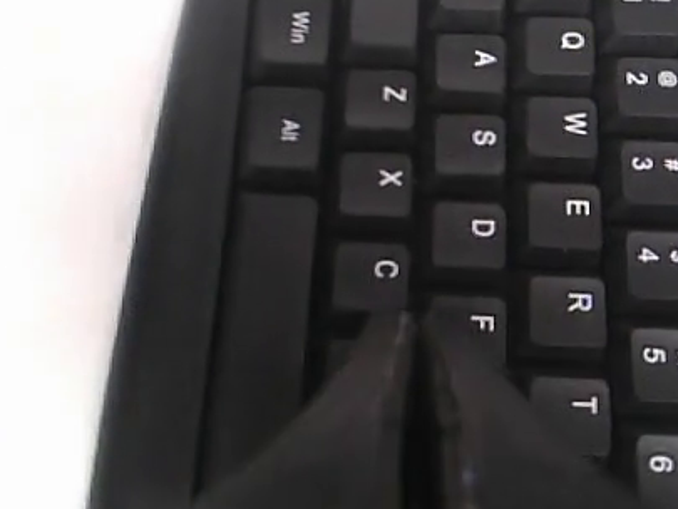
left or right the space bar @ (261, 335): left
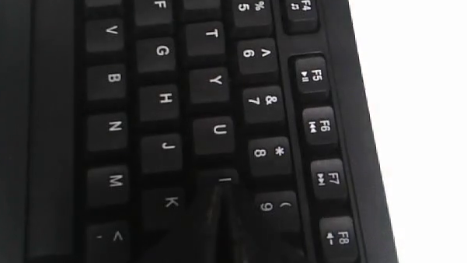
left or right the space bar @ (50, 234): left
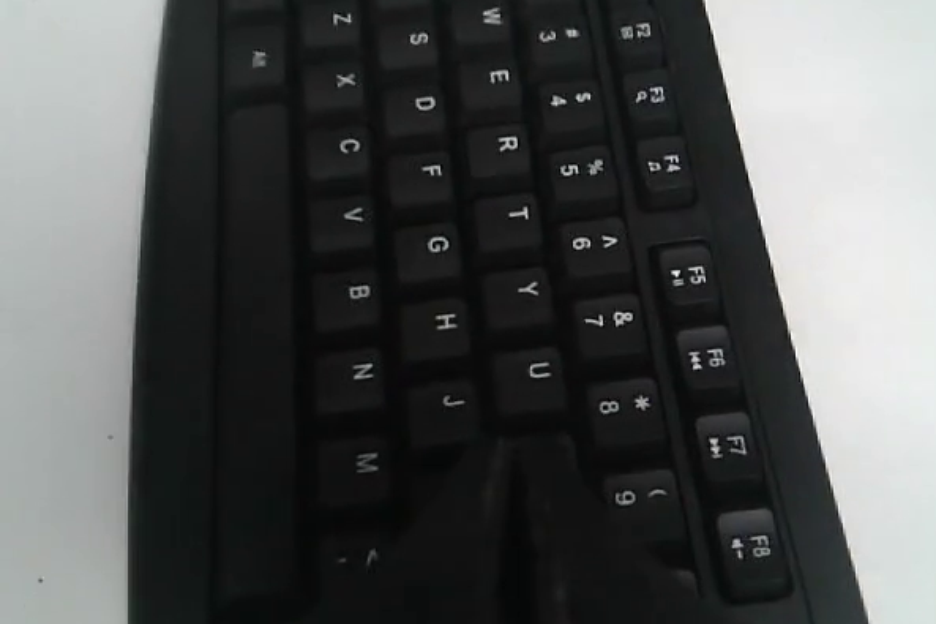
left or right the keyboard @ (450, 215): left
